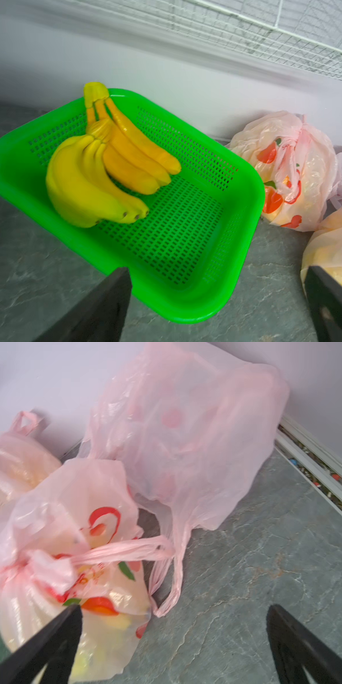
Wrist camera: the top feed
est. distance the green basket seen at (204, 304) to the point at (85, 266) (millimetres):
195
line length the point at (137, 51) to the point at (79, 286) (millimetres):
402
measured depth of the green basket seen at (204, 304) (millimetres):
231
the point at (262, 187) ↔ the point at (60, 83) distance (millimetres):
476
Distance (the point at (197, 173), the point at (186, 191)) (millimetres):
43
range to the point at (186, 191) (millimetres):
422
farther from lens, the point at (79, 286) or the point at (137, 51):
point at (137, 51)
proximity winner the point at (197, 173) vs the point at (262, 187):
point at (262, 187)
